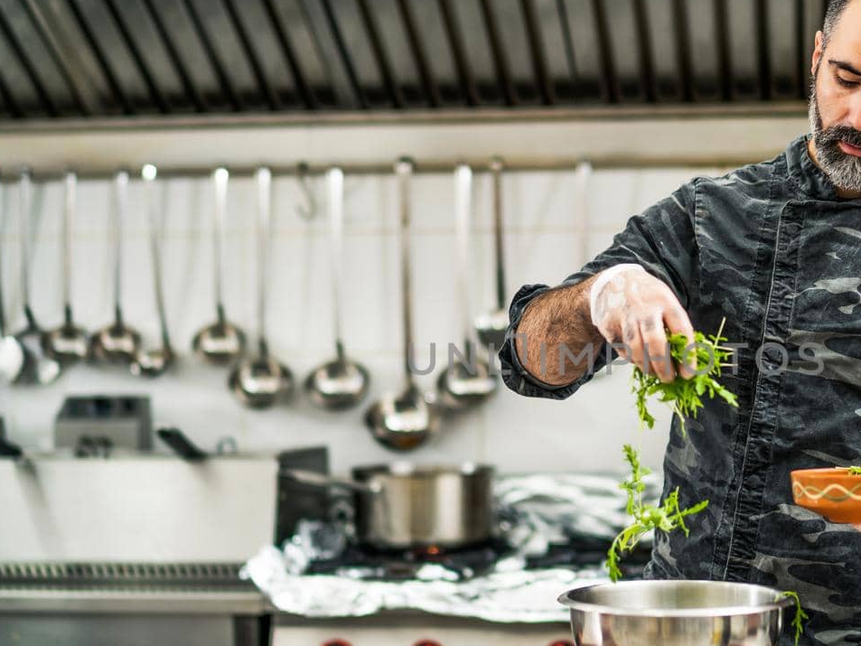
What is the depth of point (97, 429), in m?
3.459
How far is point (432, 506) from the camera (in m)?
3.131
